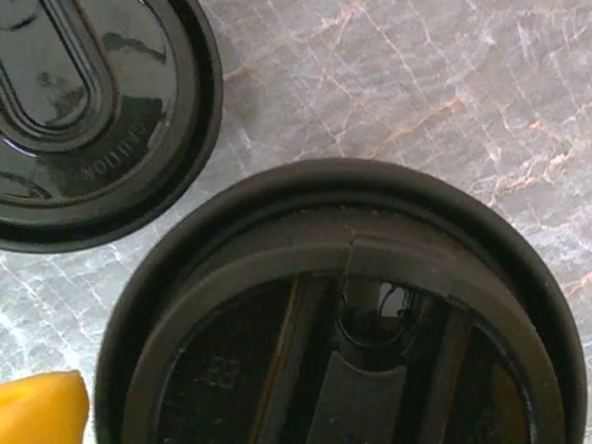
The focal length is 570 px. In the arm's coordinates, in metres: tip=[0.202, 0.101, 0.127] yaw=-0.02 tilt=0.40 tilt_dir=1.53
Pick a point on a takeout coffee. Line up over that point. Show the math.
Takeout coffee: pixel (346, 389)
Going straight down, the gripper lands at: (346, 401)
Offset right in the image ≈ 0.000 m
Offset up in the image ≈ 0.004 m
Image right, in the arm's axes = (cos(yaw), sin(yaw)) = (cos(-0.02), sin(-0.02)) = (1.000, -0.020)
Image up, in the arm's axes = (-sin(yaw), cos(yaw)) = (0.020, 1.000)
Move = offset right × image right + offset up × image up = 0.000 × (1.000, -0.020) + 0.004 × (0.020, 1.000) = (0.000, 0.004) m
Goal = tip + move = (0.202, 0.101) + (0.000, 0.004) = (0.202, 0.105) m
Length of the move = √(0.000² + 0.004²) = 0.004 m
Already lined up (within 0.02 m)? 0.004 < 0.02, so yes
